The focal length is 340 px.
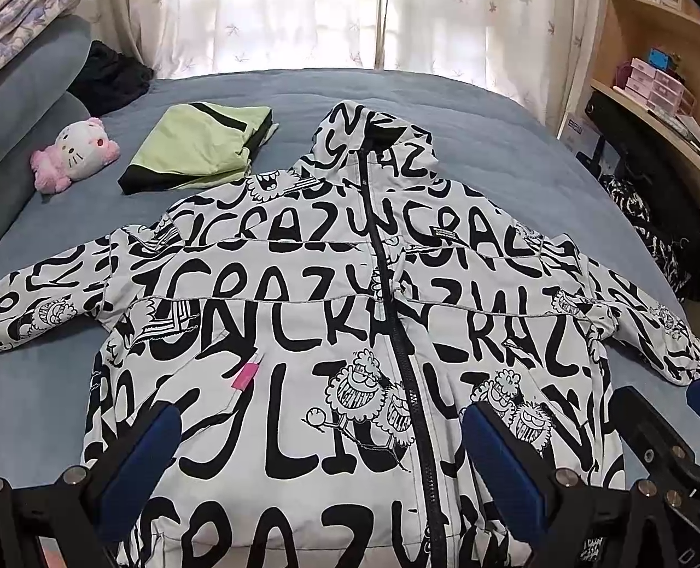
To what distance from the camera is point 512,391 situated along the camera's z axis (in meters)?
0.305

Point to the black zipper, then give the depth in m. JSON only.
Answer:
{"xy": [383, 265], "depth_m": 0.425}

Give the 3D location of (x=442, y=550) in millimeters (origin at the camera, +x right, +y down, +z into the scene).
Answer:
(75, 195, 186)

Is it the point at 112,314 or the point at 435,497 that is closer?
the point at 435,497

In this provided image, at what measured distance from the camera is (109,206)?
49.7cm

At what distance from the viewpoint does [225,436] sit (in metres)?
0.235

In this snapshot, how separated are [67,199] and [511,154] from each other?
3.367 ft

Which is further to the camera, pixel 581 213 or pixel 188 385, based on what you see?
pixel 581 213

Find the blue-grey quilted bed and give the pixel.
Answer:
[20,420]

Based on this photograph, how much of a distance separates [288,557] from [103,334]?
0.321 meters

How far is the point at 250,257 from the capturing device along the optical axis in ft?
1.368

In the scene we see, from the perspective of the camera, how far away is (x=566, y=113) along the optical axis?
43.68 inches

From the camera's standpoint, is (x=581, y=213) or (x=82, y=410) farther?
(x=581, y=213)

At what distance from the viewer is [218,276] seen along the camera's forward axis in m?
0.386

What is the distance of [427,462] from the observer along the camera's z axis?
245mm

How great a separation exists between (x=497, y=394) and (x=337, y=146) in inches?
19.43

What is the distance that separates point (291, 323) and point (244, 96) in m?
0.817

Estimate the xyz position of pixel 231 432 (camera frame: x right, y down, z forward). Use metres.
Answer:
(-0.094, 0.119, 0.239)

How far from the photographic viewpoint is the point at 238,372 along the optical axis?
0.976 feet
